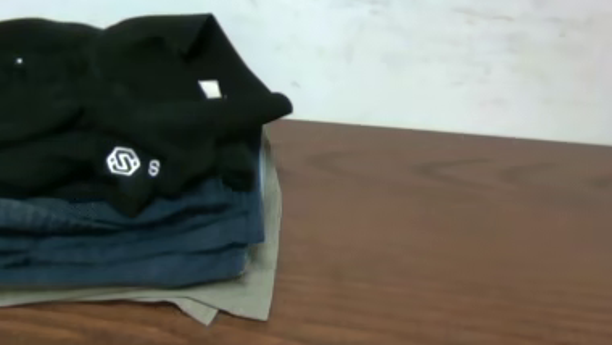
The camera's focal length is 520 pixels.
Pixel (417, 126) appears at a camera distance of 0.625 metres.
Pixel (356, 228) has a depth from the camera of 0.435 metres.
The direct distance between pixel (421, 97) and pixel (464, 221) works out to 0.196 metres.
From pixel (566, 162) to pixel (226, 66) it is 0.401 metres.
